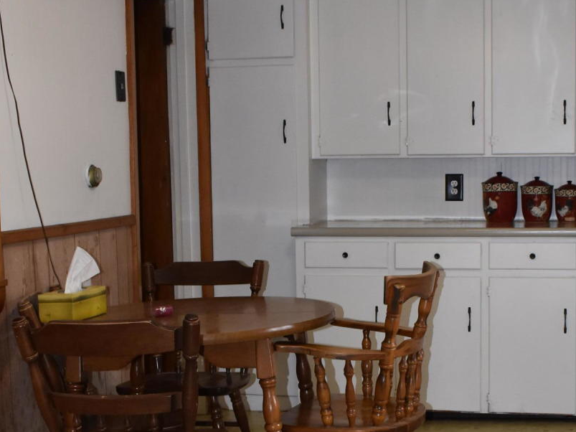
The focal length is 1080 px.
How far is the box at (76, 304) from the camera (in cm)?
326.1
